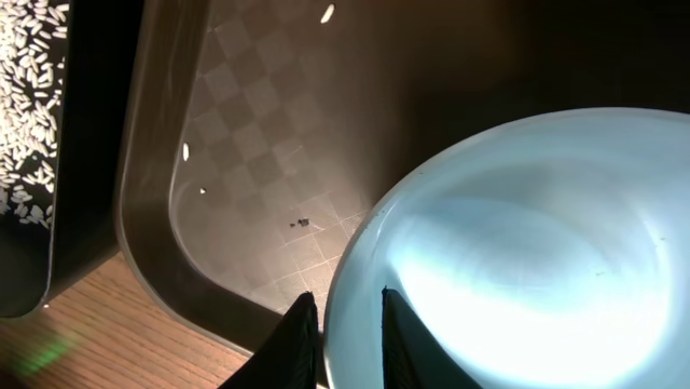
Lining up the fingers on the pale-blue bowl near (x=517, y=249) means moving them 5.7 cm right and 0.8 cm up.
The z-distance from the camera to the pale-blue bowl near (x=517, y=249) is 11.3 cm.
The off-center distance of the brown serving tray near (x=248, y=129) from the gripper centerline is 3.7 cm left.
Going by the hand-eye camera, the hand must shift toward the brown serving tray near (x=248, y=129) up.
